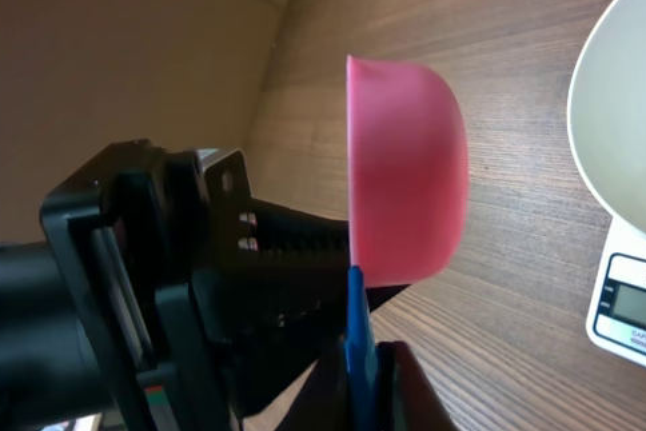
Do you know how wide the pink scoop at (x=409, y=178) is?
Approximately 3.1 cm.
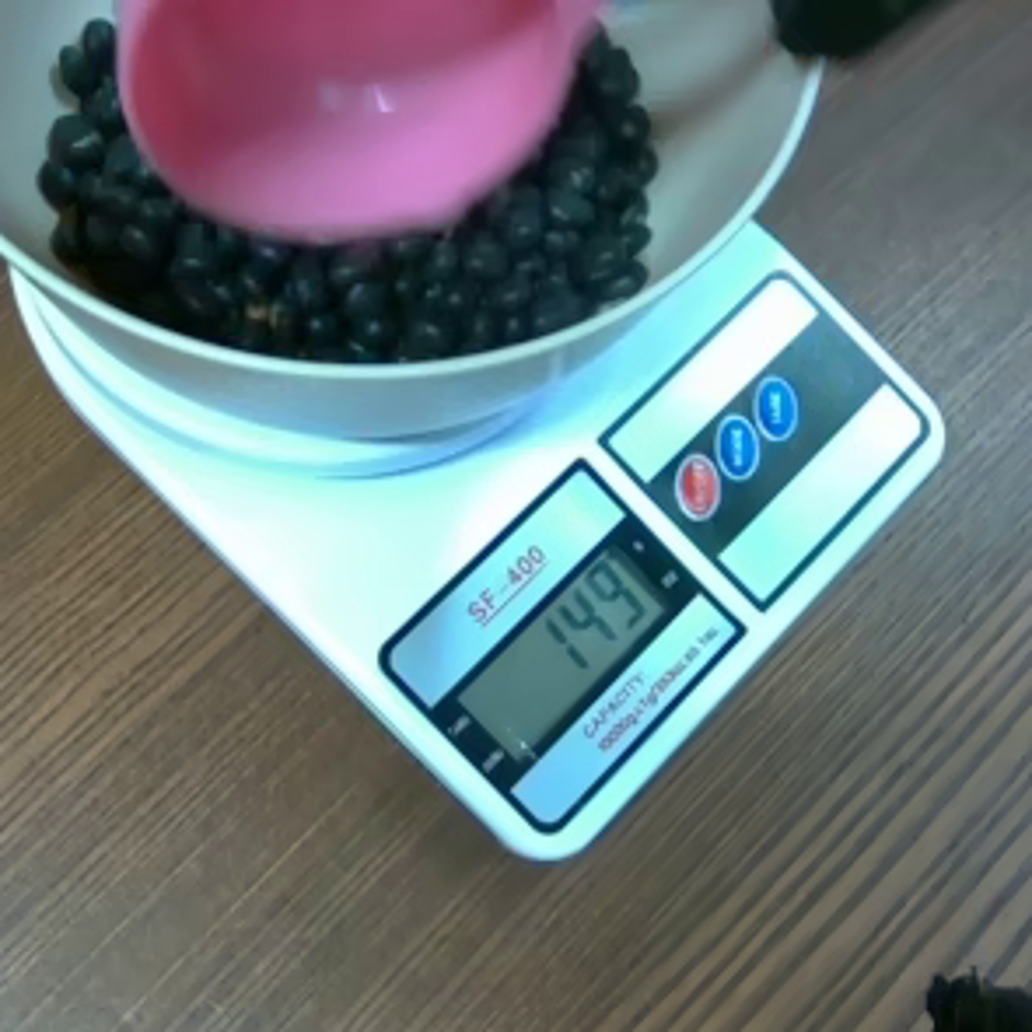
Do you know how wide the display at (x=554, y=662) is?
Approximately 2.1 cm.
